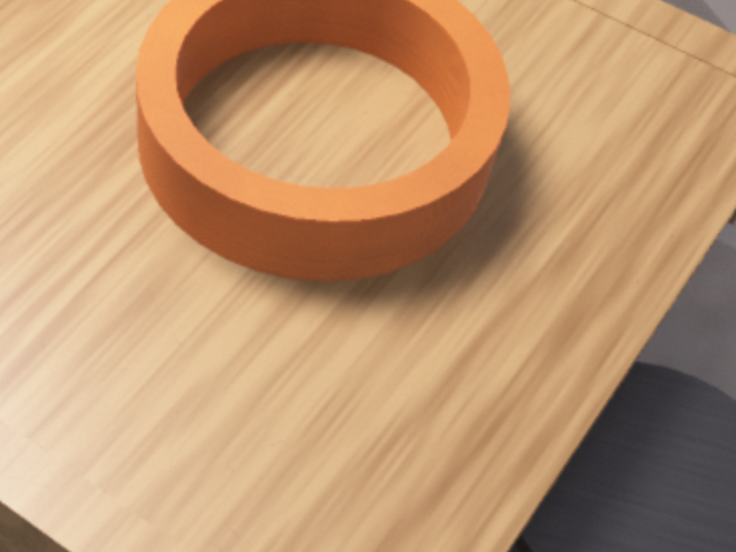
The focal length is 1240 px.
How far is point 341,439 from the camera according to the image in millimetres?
289

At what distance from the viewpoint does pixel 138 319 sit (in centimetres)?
30.1

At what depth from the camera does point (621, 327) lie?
0.319m

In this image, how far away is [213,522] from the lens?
0.890 ft
